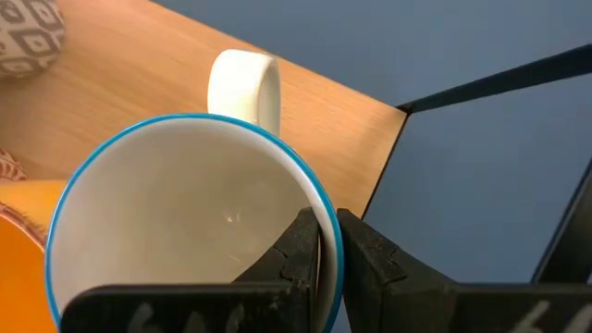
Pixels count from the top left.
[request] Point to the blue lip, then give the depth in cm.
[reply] (x=189, y=222), 12.3cm
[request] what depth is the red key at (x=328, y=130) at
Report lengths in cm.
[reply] No red key in view, so I can't say.
